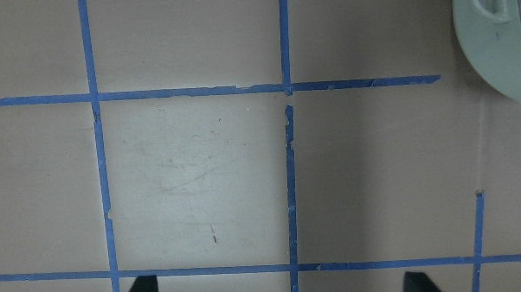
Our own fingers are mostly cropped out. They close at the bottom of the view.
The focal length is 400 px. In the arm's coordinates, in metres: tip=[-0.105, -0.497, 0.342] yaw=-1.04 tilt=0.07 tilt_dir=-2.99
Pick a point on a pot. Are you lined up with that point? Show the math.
Pot: pixel (497, 26)
Where the gripper would land: (263, 138)
Error right in the image ≈ 0.215 m
Error up in the image ≈ 0.124 m
Image right, in the arm's axes = (cos(yaw), sin(yaw)) = (cos(-1.04), sin(-1.04)) = (0.506, -0.862)
Image up, in the arm's axes = (-sin(yaw), cos(yaw)) = (0.862, 0.506)
Move = error right × image right + error up × image up = 0.215 × (0.506, -0.862) + 0.124 × (0.862, 0.506) = (0.216, -0.123) m
Target = tip + move = (-0.105, -0.497) + (0.216, -0.123) = (0.111, -0.620) m
Distance to move = √(0.216² + (-0.123)²) = 0.249 m
Lined up (within 0.02 m)? 0.249 ≥ 0.02, so no
